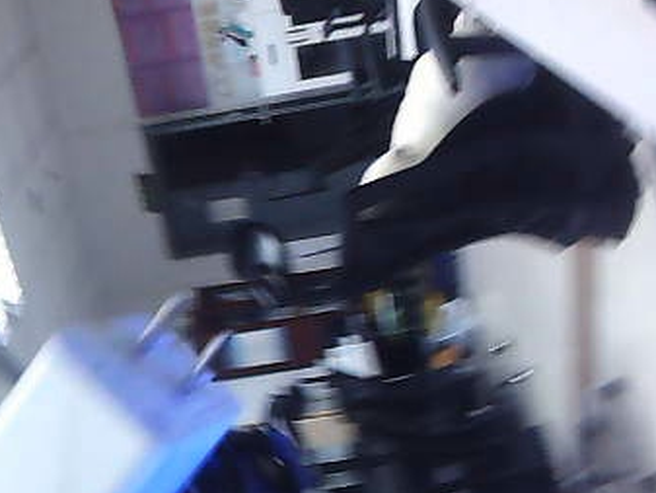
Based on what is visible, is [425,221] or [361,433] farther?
[361,433]

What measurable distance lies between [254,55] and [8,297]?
2533mm

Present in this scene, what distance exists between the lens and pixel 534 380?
175.07 inches

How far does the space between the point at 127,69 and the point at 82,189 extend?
1.008 metres

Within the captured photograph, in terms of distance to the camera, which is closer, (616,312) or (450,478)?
(616,312)

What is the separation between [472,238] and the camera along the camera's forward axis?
6.686 ft

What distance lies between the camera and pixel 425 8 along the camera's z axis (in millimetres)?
2001

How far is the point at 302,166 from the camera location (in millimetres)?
6603

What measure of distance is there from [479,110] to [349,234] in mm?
409

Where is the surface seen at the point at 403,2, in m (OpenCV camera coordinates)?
(0.331, -1.065, 3.899)

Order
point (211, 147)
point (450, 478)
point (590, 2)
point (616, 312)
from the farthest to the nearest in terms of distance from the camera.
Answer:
point (211, 147)
point (450, 478)
point (616, 312)
point (590, 2)

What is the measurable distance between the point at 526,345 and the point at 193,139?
317.2 cm

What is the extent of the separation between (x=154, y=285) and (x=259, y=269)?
206.13 inches

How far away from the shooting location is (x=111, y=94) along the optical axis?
6518mm

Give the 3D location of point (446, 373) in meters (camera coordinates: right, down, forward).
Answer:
(0.612, 0.655, 4.614)

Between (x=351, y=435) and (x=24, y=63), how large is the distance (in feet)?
11.805

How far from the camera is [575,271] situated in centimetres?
359.7

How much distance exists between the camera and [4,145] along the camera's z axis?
543.1 centimetres

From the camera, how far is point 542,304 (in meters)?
4.124

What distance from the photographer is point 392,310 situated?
553.2cm

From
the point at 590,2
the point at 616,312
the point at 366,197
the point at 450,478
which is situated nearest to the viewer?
the point at 590,2

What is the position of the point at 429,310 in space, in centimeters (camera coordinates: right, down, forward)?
(62.0, 39.5, 547.2)

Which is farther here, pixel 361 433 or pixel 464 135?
pixel 361 433
